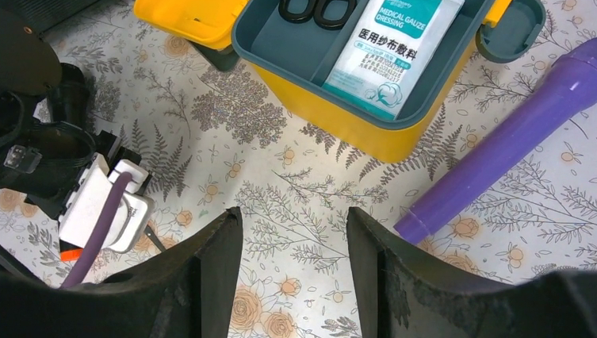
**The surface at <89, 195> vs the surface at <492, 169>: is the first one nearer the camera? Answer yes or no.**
Yes

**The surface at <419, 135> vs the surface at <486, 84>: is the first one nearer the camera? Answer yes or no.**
Yes

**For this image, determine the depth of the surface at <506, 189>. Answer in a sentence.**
Relative to the camera, the surface at <506, 189> sits at a depth of 12.1 in.

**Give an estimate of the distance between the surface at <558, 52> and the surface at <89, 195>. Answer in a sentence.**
Measured point to point, the surface at <558, 52> and the surface at <89, 195> are 16.7 in apart.

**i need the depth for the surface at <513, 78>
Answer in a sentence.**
The camera depth at the surface at <513, 78> is 12.8 in.

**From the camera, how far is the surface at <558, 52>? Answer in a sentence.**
The surface at <558, 52> has a depth from the camera of 12.6 in.

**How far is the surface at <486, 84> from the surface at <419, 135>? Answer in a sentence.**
In the real scene, the surface at <486, 84> and the surface at <419, 135> are separated by 4.7 in, point to point.

